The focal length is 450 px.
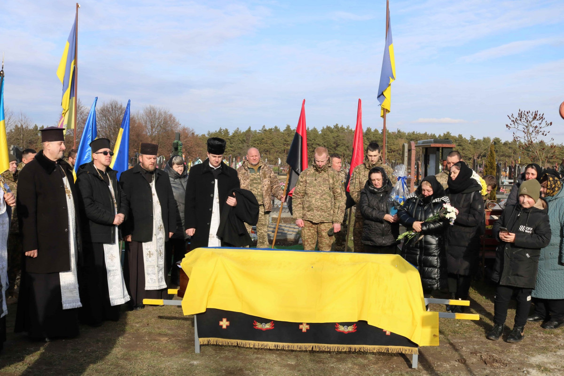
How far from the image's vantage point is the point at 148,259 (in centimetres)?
586

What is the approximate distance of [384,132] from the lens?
1051cm

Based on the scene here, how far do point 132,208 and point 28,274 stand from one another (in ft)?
4.96

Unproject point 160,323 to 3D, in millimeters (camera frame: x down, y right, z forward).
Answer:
(1587, -1421, 5270)

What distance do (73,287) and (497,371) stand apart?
4.29 metres

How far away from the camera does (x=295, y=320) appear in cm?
397

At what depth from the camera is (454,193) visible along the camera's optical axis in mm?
5754

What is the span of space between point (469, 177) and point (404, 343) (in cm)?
261

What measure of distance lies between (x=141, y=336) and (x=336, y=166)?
5148 mm

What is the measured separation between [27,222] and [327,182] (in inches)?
155

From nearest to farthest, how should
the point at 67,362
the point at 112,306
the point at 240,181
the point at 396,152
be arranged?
the point at 67,362 → the point at 112,306 → the point at 240,181 → the point at 396,152

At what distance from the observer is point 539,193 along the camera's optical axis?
187 inches

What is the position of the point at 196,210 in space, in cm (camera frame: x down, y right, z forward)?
(29, -111, 583)

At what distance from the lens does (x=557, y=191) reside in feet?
17.4

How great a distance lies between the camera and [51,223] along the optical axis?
4.68 m

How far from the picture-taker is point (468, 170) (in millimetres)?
5688

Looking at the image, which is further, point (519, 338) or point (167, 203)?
point (167, 203)

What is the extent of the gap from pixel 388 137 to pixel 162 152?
36927 millimetres

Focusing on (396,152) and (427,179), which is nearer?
(427,179)

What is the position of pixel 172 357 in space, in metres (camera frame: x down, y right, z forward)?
(1.60, -1.03, 4.24)

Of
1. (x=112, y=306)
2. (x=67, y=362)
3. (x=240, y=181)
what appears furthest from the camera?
(x=240, y=181)

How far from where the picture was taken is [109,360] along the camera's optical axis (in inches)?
163
